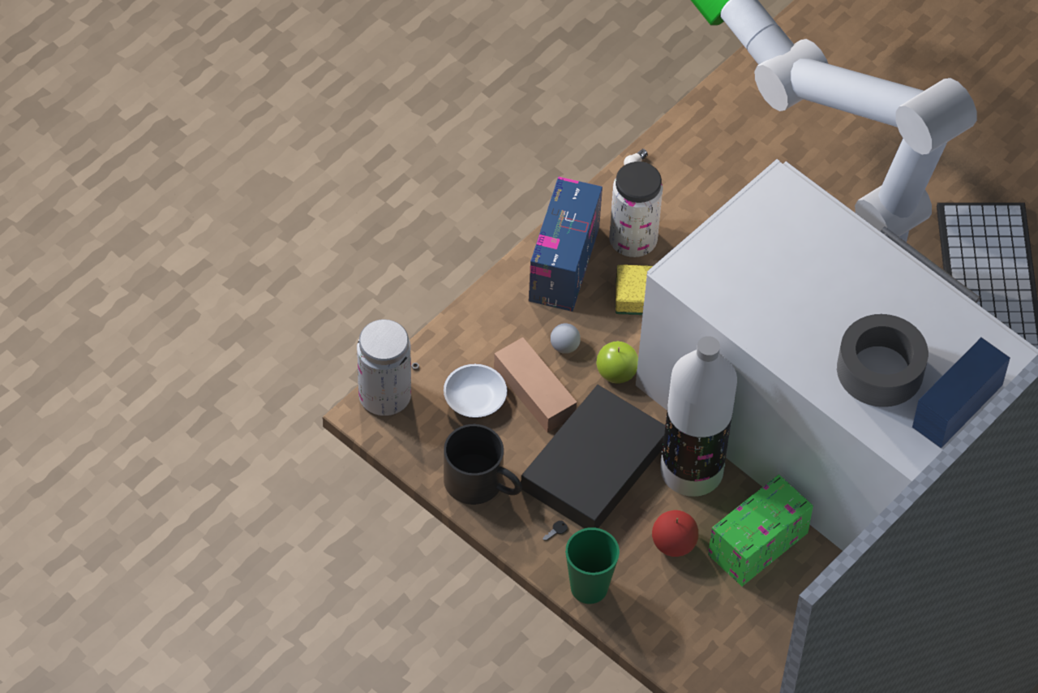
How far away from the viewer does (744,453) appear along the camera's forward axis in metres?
4.406

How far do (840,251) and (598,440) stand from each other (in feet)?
1.406

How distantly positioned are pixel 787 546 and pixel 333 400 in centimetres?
130.0

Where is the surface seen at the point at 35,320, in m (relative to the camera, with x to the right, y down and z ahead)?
(-0.839, -0.044, 5.530)

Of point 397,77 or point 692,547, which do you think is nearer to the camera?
point 692,547

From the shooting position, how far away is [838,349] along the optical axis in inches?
166.57

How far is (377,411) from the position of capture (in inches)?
175.77

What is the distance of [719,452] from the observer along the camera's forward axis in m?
4.344

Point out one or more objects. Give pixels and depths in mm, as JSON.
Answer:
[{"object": "cup", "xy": [591, 563], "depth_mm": 4328}, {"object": "box", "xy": [594, 458], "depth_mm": 4404}]

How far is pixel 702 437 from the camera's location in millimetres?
4291

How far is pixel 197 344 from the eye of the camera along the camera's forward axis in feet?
18.081

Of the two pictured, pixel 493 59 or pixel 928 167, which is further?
pixel 493 59

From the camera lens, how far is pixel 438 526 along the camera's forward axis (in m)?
5.322

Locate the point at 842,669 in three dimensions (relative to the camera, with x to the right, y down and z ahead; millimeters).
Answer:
(415, 414, 4079)

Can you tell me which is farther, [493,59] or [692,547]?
[493,59]

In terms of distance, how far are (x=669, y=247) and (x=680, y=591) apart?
0.574 meters

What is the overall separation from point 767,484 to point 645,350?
260mm

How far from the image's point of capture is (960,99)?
4.207 m
